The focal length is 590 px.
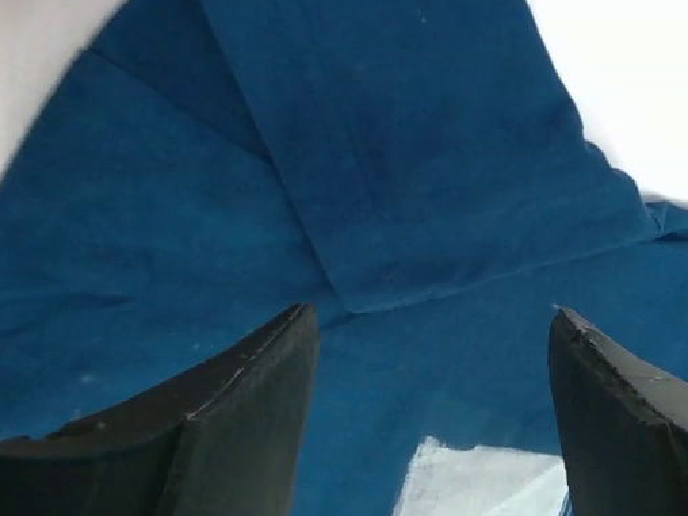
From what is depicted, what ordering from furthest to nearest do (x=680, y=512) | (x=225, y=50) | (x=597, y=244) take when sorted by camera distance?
(x=597, y=244) > (x=225, y=50) > (x=680, y=512)

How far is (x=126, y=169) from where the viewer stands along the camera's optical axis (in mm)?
178

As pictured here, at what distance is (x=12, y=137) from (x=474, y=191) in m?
0.142

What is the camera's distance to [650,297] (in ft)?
0.826

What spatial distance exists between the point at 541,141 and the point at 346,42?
81mm

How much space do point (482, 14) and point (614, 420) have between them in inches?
5.86

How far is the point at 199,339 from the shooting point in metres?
0.200

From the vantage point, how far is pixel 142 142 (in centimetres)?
17.7

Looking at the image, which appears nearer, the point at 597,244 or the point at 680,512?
the point at 680,512

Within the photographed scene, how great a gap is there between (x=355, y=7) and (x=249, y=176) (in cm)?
6.2

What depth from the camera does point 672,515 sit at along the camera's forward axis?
6.7 cm

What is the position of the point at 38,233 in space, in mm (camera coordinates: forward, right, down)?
(178, -85, -7)

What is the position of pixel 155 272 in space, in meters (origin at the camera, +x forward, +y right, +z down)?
(0.190, -0.057, 0.004)

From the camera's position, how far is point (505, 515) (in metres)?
0.267

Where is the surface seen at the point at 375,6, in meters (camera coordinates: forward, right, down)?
(0.182, 0.010, -0.079)

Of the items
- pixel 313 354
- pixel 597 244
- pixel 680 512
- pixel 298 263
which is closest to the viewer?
pixel 680 512

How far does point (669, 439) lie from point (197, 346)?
0.522ft

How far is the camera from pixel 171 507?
73mm

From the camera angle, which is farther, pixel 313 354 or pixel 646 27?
pixel 646 27

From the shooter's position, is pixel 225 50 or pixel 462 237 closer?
pixel 225 50

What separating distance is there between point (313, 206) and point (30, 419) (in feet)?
0.355

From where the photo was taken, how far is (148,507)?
0.068 m

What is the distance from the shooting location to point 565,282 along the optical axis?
0.234 meters
